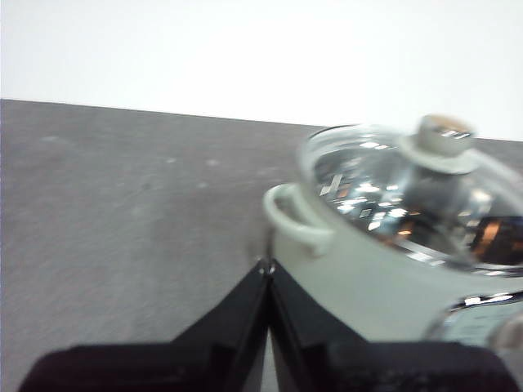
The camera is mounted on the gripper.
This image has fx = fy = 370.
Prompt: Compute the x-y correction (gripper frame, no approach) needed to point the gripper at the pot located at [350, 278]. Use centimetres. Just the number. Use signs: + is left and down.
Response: -6.3, 8.5

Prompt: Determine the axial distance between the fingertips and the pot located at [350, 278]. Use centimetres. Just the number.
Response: 12.8

